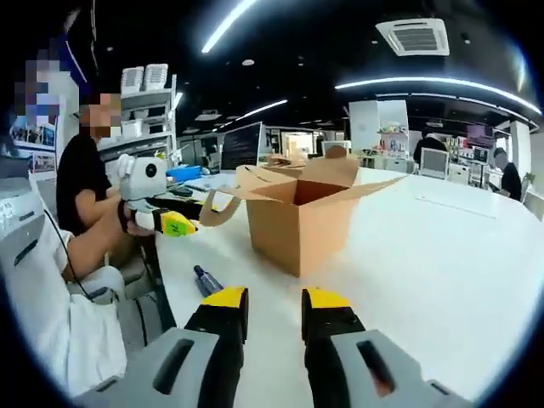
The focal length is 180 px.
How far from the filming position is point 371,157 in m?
3.110

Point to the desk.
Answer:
(442, 280)

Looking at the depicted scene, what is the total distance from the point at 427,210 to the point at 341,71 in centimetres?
401.0

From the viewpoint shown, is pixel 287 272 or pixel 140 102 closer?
pixel 287 272

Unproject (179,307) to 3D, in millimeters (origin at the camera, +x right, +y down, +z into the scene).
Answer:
(-95, 102, 139)

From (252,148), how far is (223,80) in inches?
142.92

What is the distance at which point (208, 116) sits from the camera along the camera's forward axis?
4.886 metres

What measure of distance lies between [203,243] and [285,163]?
0.345m

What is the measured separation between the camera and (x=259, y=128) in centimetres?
75.5

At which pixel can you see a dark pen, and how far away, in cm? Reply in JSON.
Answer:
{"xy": [206, 280], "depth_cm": 16.2}

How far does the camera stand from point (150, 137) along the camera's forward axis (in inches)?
63.10

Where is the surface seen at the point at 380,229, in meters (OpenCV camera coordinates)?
(0.182, 0.042, 0.269)

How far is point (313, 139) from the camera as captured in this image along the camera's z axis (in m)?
5.296

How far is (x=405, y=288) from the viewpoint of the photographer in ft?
0.444

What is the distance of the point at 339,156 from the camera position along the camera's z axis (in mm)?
249

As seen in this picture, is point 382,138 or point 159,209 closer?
point 159,209

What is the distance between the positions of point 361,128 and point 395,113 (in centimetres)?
149.9

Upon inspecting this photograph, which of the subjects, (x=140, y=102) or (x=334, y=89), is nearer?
(x=140, y=102)

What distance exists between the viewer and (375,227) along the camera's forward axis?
0.909 ft
